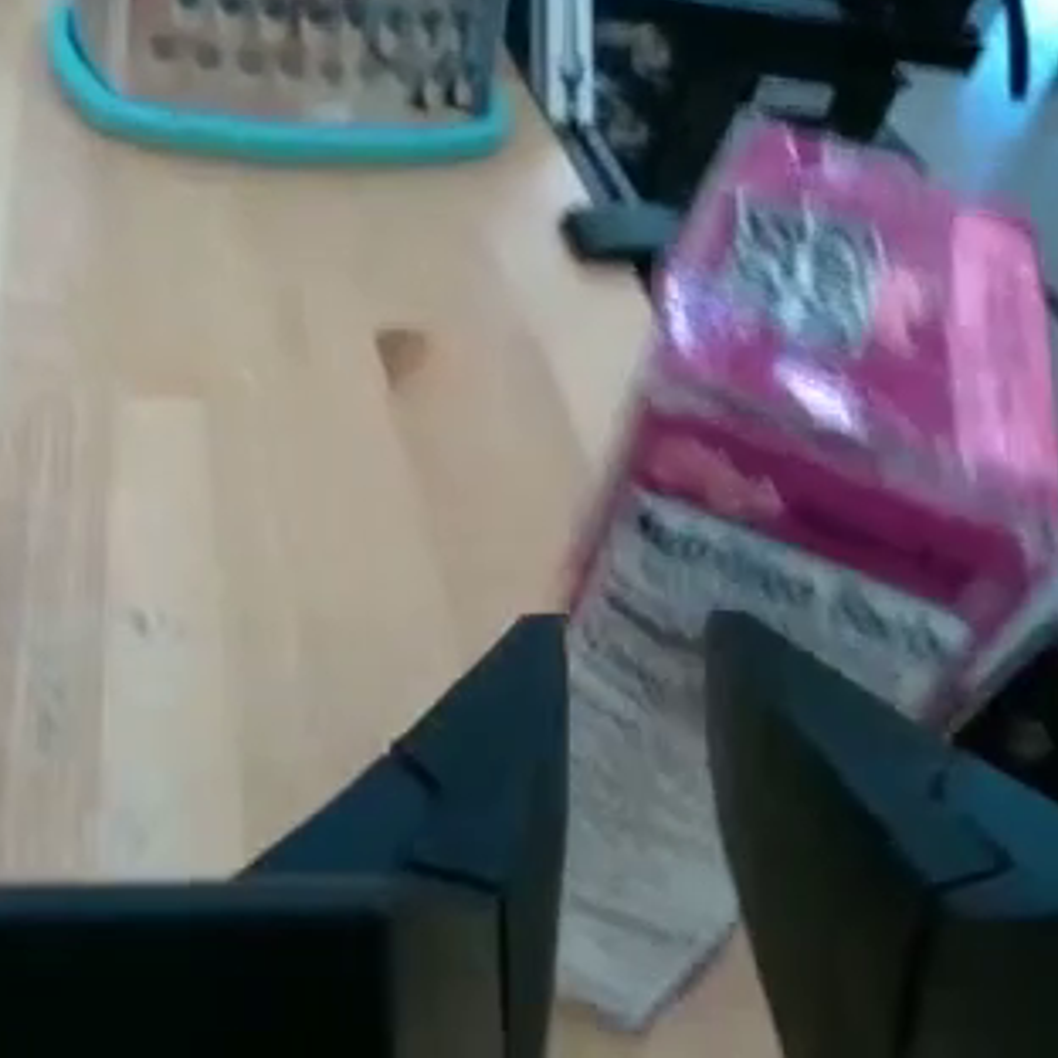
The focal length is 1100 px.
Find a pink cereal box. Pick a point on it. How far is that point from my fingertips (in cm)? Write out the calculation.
Where the fingertips would meet: pixel (626, 651), depth ~ 11.0 cm
Pink cereal box: pixel (835, 493), depth ~ 10.8 cm
Forward = object depth - fingertip depth = 10.8 - 11.0 = -0.2 cm
Right of the fingertips ~ 2.0 cm
Down from the fingertips ~ -1.6 cm
Distance = sqrt(forward**2 + right**2 + down**2) = sqrt((-0.2)**2 + 2.0**2 + (-1.6)**2) = 2.6 cm
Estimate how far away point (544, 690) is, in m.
0.09
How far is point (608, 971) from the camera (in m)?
0.17
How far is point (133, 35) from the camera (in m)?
0.33
